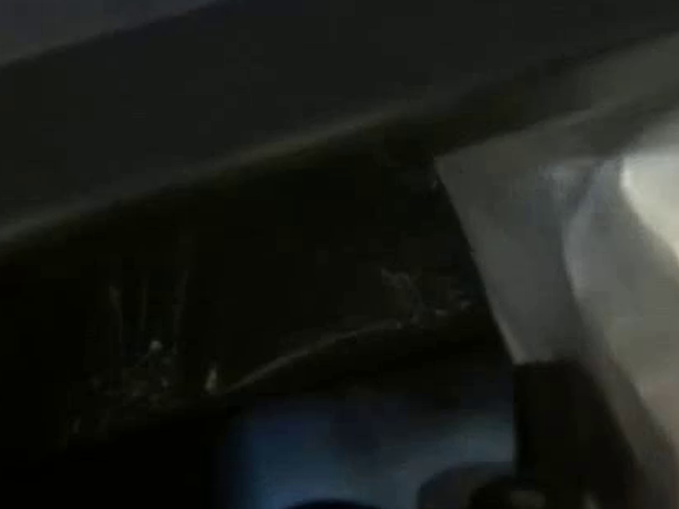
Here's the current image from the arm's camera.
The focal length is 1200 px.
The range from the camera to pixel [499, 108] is 11.0 centimeters.
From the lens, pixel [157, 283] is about 51.7 centimeters away.
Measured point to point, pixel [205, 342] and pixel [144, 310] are 2.9 centimeters apart.
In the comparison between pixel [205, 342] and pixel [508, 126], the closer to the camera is pixel [508, 126].
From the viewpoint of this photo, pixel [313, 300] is 51.0 centimeters away.
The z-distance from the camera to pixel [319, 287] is 51.0 centimeters.
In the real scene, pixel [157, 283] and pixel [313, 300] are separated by 6.5 centimeters, point to point.
